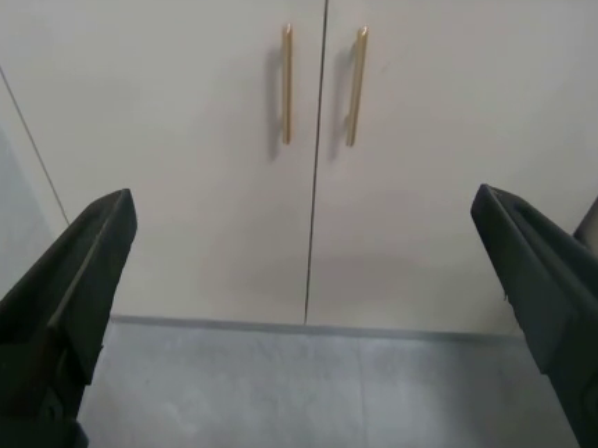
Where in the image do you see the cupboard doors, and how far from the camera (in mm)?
[310,107], 571 mm

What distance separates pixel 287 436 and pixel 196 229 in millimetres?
440

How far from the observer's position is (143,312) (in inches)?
34.54

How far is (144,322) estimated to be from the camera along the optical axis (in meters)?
0.998

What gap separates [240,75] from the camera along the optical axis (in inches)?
21.26

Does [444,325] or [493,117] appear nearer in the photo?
[493,117]

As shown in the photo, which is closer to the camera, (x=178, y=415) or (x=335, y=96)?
(x=335, y=96)

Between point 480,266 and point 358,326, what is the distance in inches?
10.43

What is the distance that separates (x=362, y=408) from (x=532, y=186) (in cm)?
52.3

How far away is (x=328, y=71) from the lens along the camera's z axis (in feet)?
1.764

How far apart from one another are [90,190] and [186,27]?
0.305 metres

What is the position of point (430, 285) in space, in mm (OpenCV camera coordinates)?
(231, 108, 812)

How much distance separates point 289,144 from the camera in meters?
0.609

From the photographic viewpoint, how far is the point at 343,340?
996mm

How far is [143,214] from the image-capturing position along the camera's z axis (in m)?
0.696

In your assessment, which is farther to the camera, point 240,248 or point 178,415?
point 178,415

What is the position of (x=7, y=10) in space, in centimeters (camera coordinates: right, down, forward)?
(-33.3, -24.5, 49.0)

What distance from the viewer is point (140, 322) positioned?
0.999m
